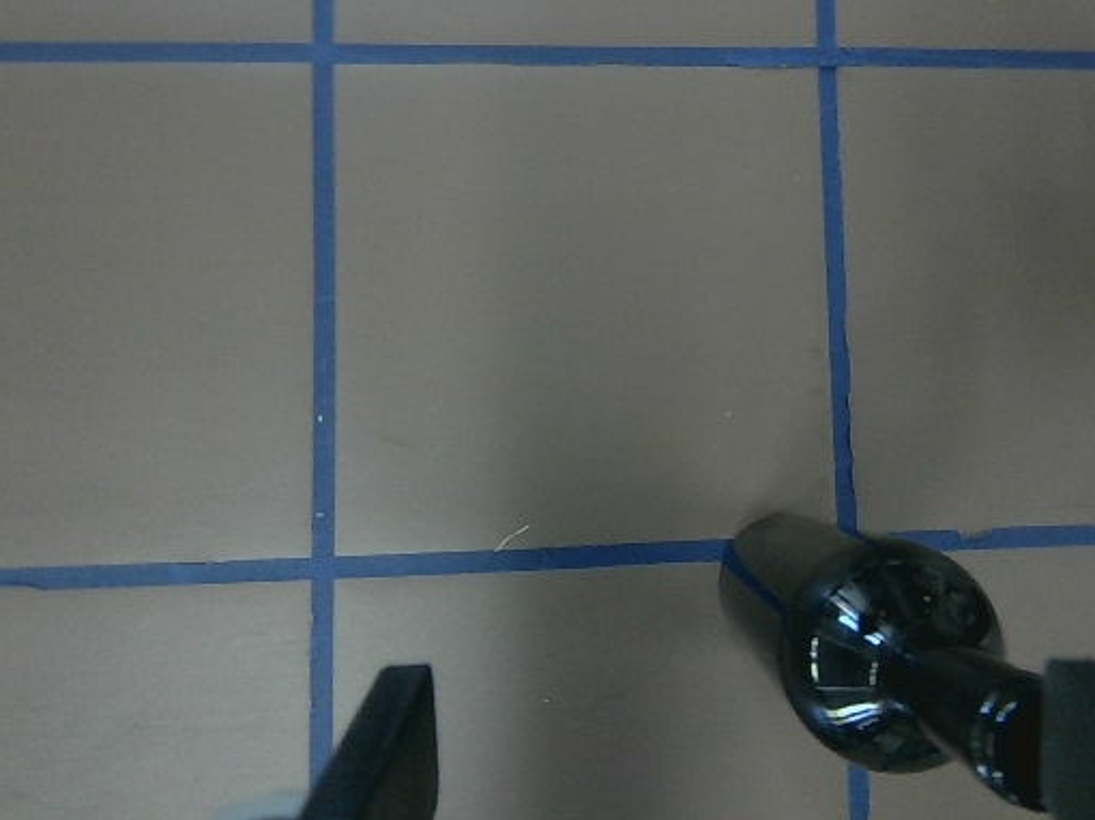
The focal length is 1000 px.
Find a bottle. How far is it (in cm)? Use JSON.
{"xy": [874, 634], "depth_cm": 30.2}
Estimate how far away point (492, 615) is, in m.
0.453
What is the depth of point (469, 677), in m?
0.450
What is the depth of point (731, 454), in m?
0.472
